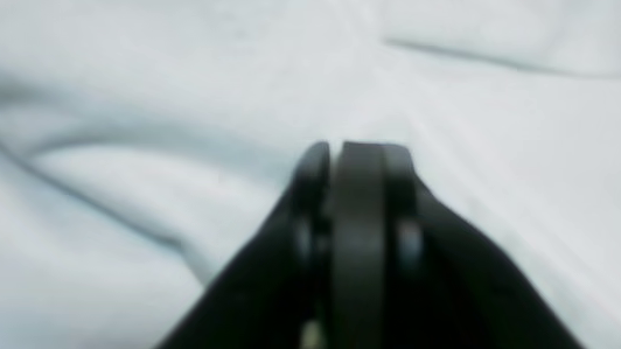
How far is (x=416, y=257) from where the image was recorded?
0.300 feet

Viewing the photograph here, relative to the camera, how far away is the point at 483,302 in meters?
0.078

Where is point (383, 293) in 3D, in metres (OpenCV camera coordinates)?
(0.011, 0.018, 0.092)

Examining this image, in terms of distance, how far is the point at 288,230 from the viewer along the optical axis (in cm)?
9.5

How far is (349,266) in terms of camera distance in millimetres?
90

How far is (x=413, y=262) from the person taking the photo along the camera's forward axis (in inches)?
3.60

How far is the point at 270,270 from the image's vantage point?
0.286ft

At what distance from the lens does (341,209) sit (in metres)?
0.094

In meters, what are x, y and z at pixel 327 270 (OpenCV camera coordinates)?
(0.003, 0.014, 0.093)

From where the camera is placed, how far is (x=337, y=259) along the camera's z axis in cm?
9.0

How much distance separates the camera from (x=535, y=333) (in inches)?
2.83
